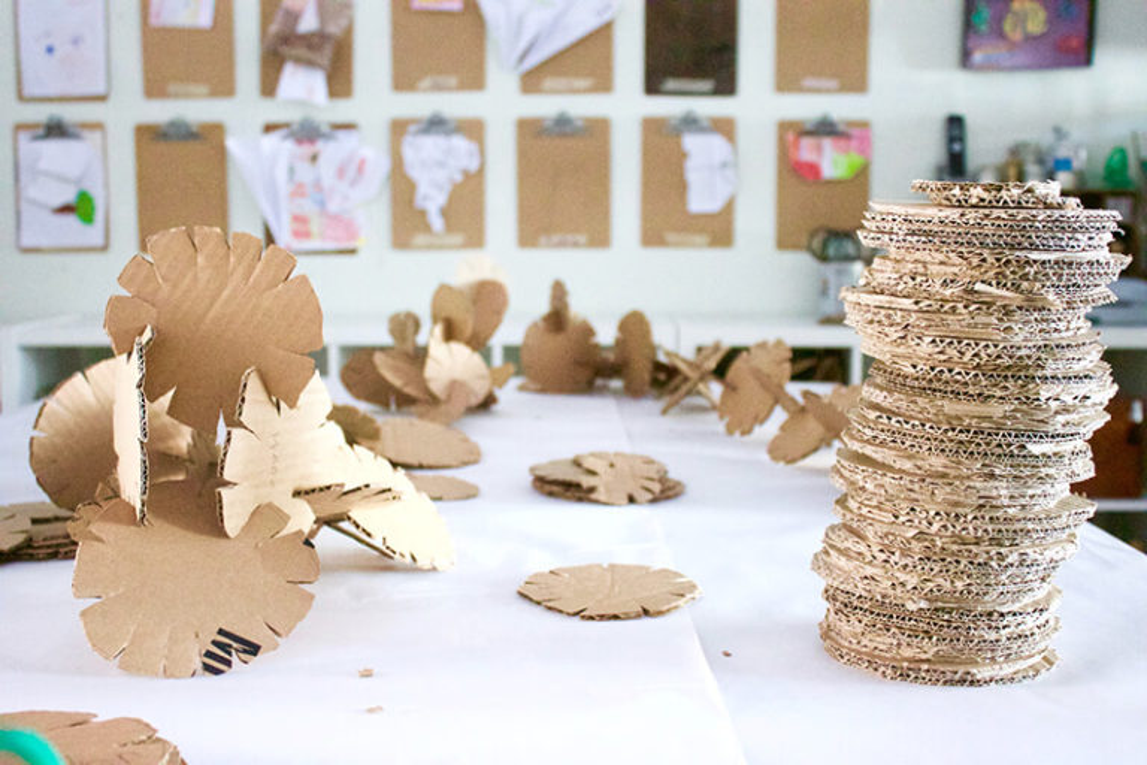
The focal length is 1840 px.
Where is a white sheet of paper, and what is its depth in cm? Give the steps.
Position in the image: (60, 191)
Opposite edges: (57, 139), (63, 248)
Span in pixels = sqrt((63 - 57)**2 + (248 - 139)**2) = 109 px
Physical span ~ 26.1 cm
Distance = focal length * physical span / span in pixels = 1840 * 26.1 / 109 = 440.6 cm
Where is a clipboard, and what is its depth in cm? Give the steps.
Position in the image: (106, 184)
Opposite edges: (57, 118), (70, 251)
Span in pixels = sqrt((70 - 57)**2 + (251 - 118)**2) = 134 px
Physical span ~ 31.9 cm
Distance = focal length * physical span / span in pixels = 1840 * 31.9 / 134 = 438.0 cm
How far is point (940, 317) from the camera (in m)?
2.064
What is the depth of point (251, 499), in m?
2.117
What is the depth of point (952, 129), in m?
4.354
